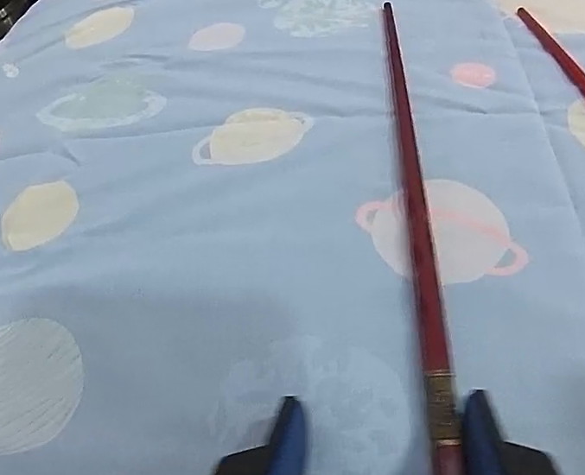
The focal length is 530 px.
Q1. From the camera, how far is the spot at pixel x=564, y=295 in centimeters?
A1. 13.5cm

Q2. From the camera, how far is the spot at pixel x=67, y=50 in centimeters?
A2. 27.7cm

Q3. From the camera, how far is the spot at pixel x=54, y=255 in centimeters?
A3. 17.5cm

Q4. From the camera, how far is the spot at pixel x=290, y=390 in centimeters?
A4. 13.1cm

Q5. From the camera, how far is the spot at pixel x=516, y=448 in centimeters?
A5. 8.8cm

